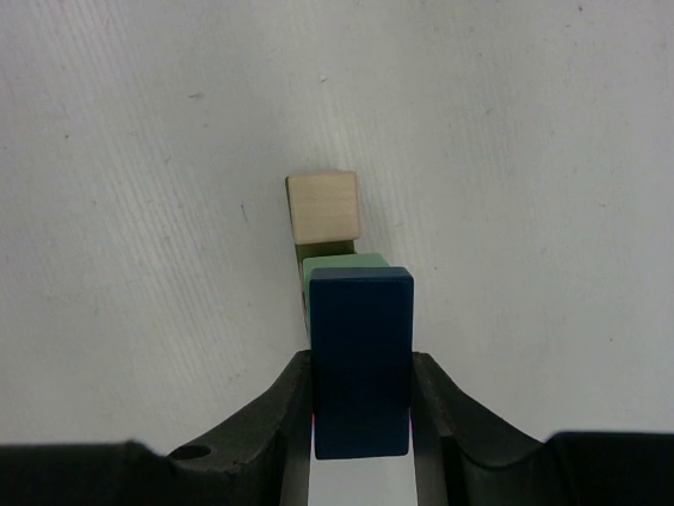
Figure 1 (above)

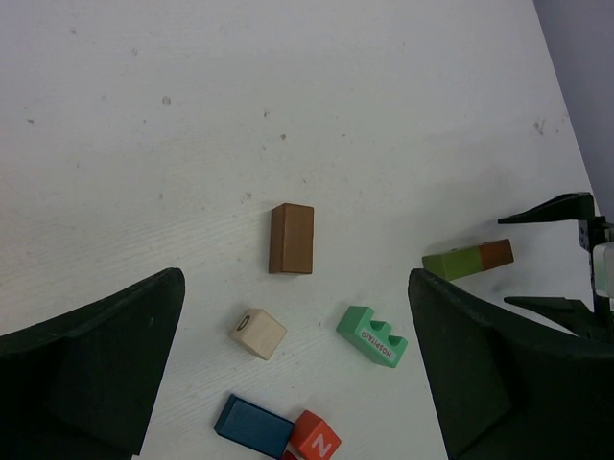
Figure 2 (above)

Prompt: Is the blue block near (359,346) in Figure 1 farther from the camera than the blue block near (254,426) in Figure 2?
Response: no

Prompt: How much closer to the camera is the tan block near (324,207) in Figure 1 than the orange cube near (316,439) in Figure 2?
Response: 10.5cm

